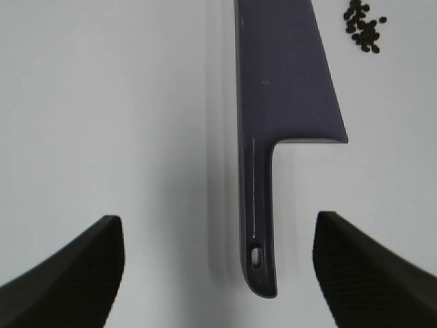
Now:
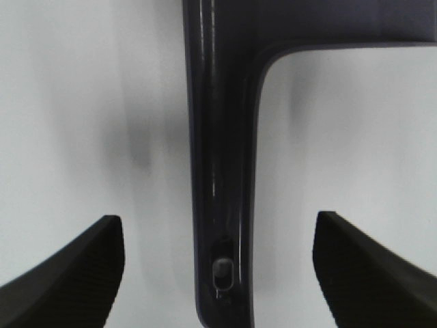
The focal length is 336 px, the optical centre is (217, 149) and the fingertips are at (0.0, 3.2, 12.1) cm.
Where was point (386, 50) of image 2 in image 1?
[319, 146]
